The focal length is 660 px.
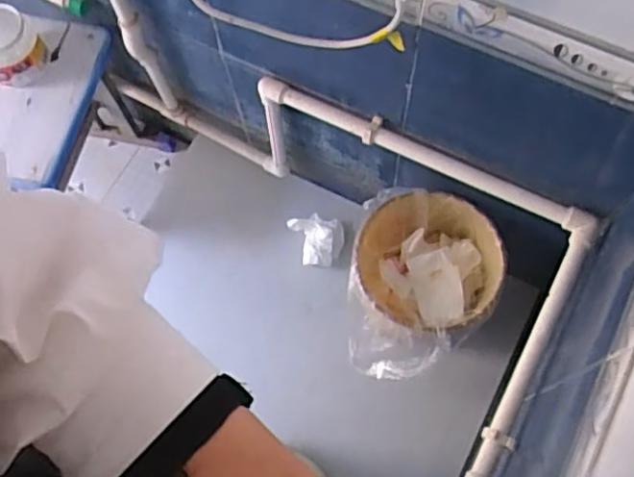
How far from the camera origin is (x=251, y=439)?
29.8 cm

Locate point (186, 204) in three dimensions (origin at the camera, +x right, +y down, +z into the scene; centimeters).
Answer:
(-28.2, -7.4, 142.0)

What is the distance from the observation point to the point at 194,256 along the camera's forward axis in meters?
1.392

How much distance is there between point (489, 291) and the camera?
42.37 inches

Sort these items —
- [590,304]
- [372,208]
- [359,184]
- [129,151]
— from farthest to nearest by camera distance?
[129,151]
[359,184]
[372,208]
[590,304]

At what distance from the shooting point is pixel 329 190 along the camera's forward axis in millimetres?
1360

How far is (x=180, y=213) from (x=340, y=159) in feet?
1.356

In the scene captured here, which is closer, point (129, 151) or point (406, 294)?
point (406, 294)

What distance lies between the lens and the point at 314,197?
4.333ft

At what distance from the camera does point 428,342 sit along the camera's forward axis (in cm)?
103.0

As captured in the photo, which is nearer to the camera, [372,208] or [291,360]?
[372,208]

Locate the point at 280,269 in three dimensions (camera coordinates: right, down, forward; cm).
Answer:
(-7.6, 6.4, 134.2)

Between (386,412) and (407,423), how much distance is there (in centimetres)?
5.0

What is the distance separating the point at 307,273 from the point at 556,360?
1.872 feet

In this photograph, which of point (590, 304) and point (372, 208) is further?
point (372, 208)

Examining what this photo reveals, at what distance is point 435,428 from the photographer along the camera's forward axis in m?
1.345

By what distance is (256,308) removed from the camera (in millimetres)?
1364

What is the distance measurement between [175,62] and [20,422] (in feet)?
3.288

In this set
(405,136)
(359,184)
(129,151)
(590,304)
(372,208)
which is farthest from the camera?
(129,151)

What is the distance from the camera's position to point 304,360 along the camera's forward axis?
4.369 feet

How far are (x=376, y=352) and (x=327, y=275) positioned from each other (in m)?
0.224

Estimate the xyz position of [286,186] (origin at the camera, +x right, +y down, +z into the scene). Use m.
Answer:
(-0.062, -0.106, 1.332)
